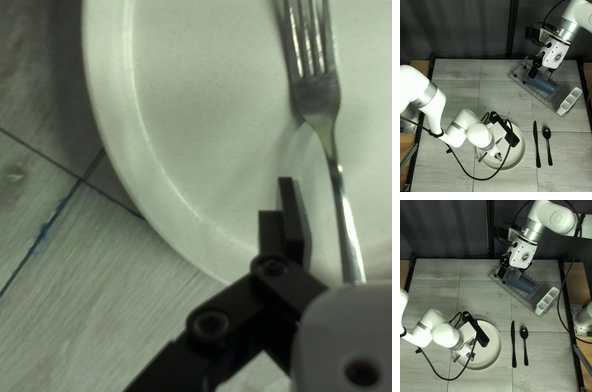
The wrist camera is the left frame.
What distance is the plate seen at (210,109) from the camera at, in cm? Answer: 20cm
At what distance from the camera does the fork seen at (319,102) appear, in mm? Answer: 198mm
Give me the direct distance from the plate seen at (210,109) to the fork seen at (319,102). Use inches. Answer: 2in
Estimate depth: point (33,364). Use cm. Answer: 27cm
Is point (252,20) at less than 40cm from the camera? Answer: yes
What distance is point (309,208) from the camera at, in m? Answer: 0.22m
